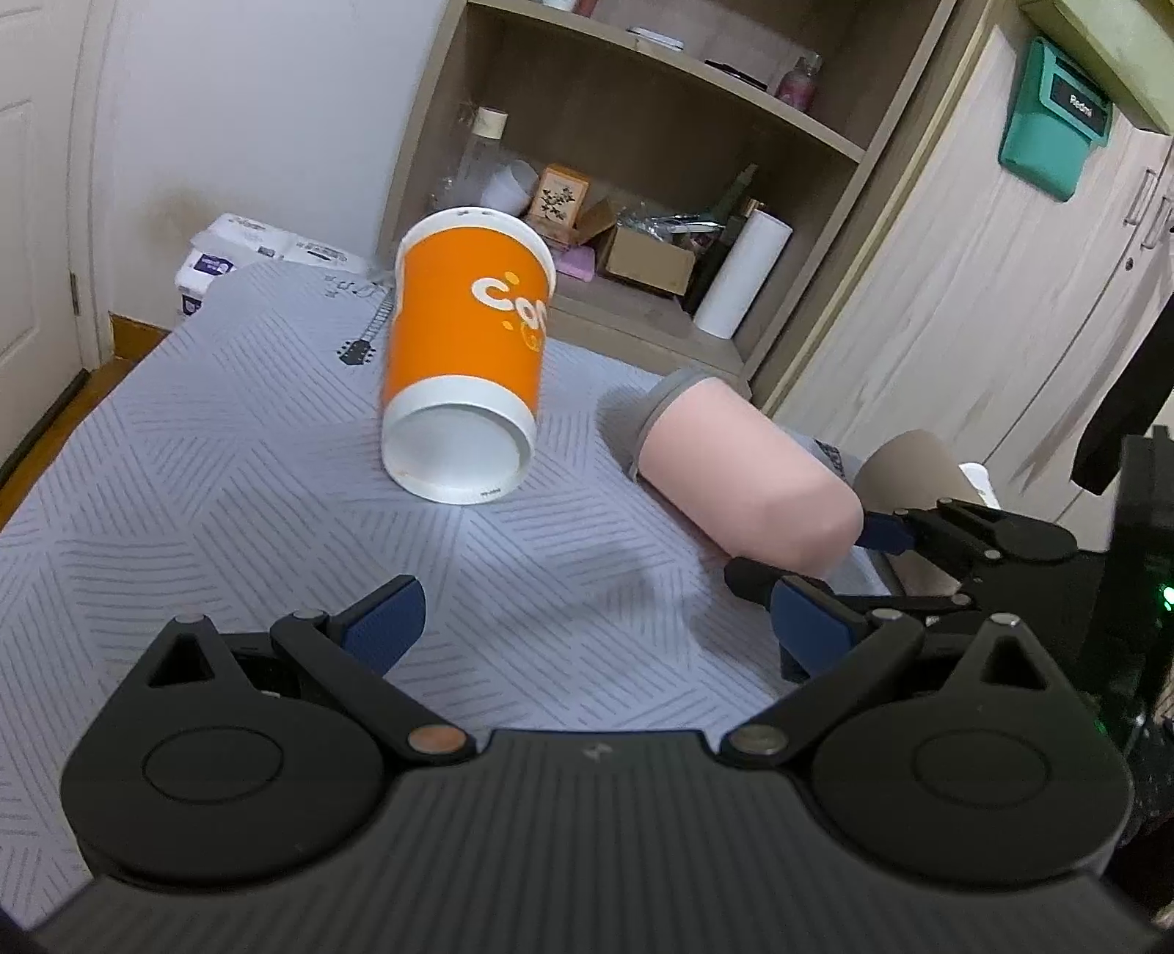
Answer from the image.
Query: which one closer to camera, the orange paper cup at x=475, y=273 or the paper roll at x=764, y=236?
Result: Closer: the orange paper cup
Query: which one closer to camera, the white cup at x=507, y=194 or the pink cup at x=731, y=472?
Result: Closer: the pink cup
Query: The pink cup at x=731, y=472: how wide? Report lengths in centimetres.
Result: Approximately 6.1cm.
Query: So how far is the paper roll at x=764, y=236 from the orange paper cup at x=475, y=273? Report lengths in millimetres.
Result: About 511mm.
